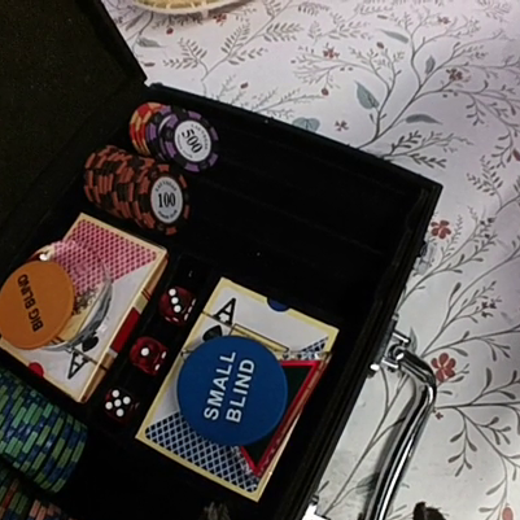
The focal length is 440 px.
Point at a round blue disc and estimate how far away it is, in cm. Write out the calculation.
Position in the image: (231, 384)
Edge pixels: (177, 390), (288, 390)
Size in pixels = 288 − 177 = 111 px
Real size ≈ 4.9 cm
Depth = focal length × real size ÷ size in pixels = 440 × 4.9 ÷ 111 = 19.4 cm
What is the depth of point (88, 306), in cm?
20.4
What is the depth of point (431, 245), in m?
0.263
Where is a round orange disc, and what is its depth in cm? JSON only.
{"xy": [34, 305], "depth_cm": 19.2}
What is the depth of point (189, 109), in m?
0.260
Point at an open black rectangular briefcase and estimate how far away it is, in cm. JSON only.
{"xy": [424, 209], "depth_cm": 23.4}
